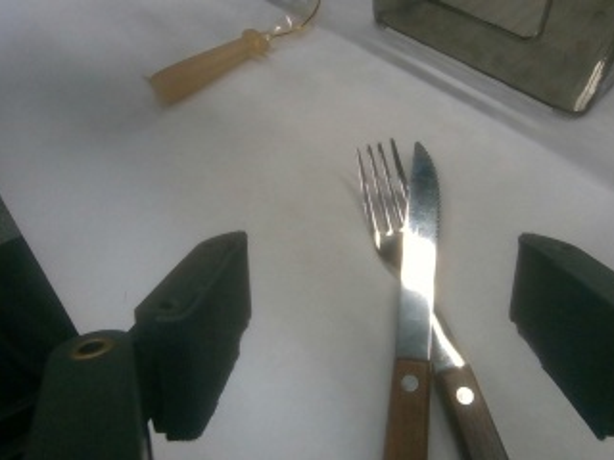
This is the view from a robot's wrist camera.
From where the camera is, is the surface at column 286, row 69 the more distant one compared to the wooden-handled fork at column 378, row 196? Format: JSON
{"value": true}
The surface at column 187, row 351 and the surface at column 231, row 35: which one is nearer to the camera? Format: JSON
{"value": "surface at column 187, row 351"}
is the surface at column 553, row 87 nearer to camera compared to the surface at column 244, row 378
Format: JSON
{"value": false}
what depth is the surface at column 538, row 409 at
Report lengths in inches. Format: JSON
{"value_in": 5.6}
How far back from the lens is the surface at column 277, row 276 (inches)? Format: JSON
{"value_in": 7.4}
